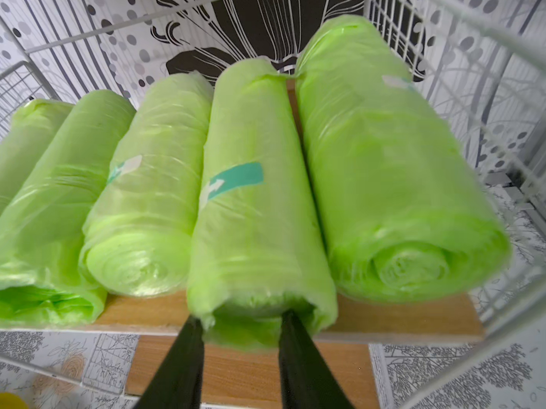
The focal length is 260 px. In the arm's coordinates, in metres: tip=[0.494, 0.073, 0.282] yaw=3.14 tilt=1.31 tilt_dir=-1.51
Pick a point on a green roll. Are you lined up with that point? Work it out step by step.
Green roll: at (251, 202)
Spot straight below the gripper: (243, 325)
Error right in the image ≈ 0.012 m
Error up in the image ≈ 0.020 m
Image right, in the arm's axes = (cos(yaw), sin(yaw)) = (cos(3.14), sin(3.14)) = (-1.000, 0.002)
Image up, in the arm's axes = (-sin(yaw), cos(yaw)) = (-0.002, -1.000)
Move = error right × image right + error up × image up = 0.012 × (-1.000, 0.002) + 0.020 × (-0.002, -1.000) = (-0.012, -0.020) m
Goal = tip + move = (0.494, 0.073) + (-0.012, -0.020) = (0.482, 0.053) m
Length of the move = √((-0.012)² + (-0.020)²) = 0.023 m
Lined up (within 0.02 m)? 0.023 ≥ 0.02, so no
